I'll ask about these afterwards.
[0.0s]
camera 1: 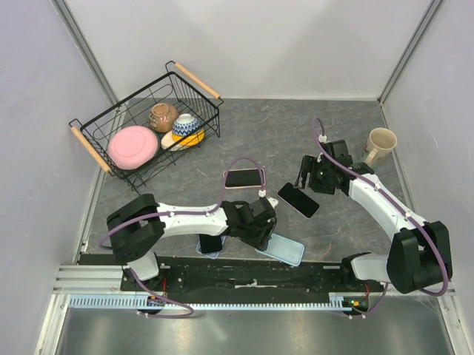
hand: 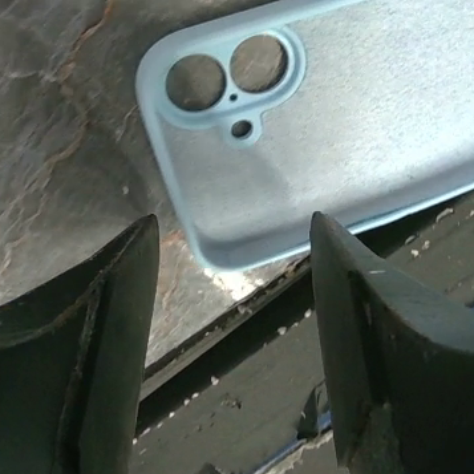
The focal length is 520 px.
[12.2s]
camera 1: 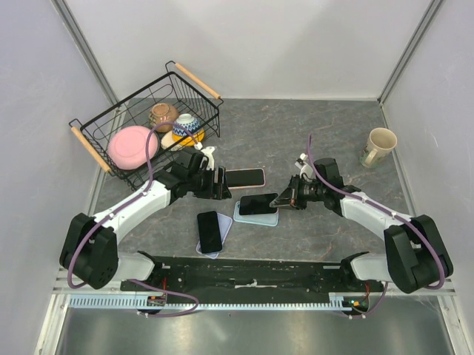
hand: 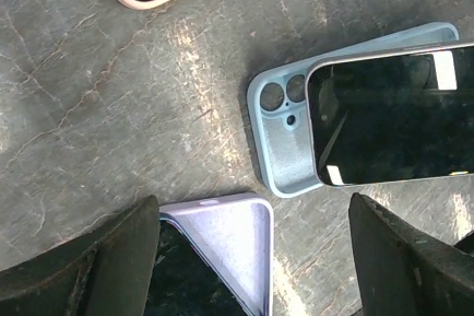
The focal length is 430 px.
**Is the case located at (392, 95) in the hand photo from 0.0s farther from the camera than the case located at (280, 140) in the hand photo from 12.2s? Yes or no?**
No

